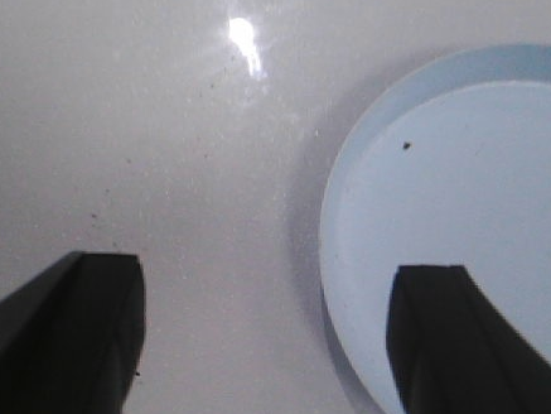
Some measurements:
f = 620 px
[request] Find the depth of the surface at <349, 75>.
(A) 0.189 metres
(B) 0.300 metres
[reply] (B) 0.300 metres
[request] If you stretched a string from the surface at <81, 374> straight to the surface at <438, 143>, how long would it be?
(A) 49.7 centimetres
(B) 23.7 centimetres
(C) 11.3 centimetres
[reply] (B) 23.7 centimetres
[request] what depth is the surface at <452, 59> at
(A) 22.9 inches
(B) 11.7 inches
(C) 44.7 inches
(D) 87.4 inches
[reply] (B) 11.7 inches
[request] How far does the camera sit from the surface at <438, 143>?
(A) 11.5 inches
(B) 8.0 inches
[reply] (A) 11.5 inches
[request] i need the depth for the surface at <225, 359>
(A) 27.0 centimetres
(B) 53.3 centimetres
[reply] (A) 27.0 centimetres
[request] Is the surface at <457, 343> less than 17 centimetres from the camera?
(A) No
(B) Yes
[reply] (B) Yes
